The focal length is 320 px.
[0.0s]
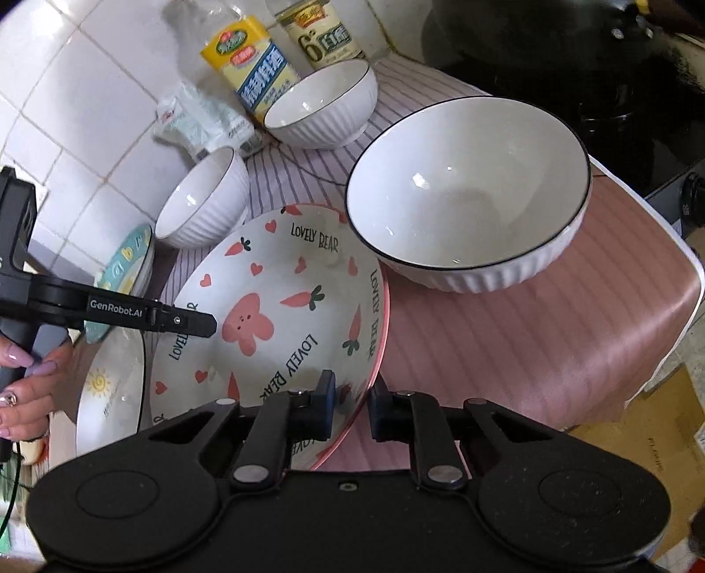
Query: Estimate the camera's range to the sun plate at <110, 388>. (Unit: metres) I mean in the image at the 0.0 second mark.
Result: About 0.30 metres
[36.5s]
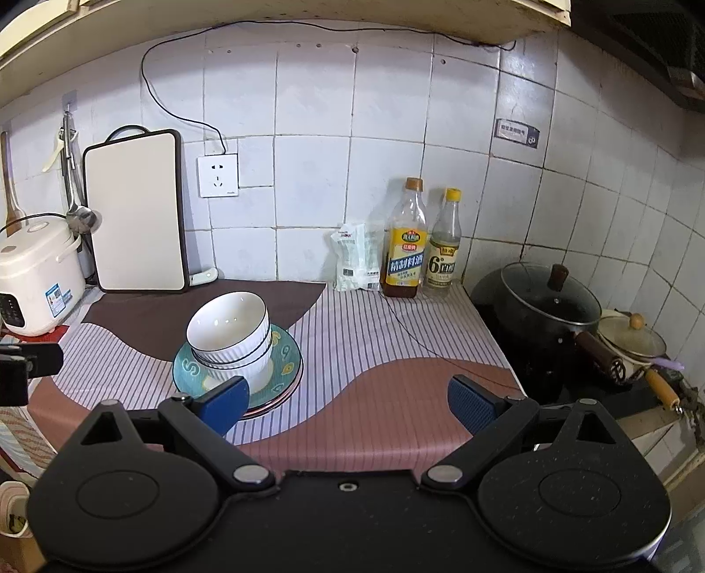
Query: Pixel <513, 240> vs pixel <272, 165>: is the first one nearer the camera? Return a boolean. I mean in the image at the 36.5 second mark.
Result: False
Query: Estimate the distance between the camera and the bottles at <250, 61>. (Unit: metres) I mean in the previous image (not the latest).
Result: About 0.27 metres
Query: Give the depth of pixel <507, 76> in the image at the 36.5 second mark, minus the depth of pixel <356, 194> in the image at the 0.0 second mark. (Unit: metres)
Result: 0.33 metres
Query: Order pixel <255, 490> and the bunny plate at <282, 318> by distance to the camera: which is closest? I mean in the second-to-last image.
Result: Pixel <255, 490>
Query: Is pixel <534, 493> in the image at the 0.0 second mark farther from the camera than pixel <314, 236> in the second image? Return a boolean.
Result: False
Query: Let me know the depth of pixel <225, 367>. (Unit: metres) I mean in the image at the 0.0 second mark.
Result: About 0.22 metres
